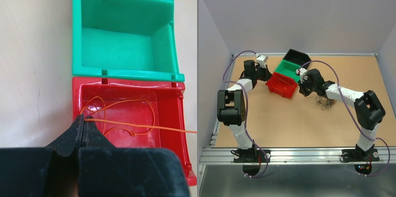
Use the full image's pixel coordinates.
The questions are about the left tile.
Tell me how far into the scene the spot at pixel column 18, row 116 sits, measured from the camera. 215 mm
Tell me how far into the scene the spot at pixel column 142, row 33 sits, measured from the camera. 292 mm
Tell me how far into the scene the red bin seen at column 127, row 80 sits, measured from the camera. 184 mm
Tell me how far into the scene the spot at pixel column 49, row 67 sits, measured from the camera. 239 mm
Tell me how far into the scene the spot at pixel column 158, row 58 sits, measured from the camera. 279 mm
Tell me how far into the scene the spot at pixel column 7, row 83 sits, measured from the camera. 218 mm
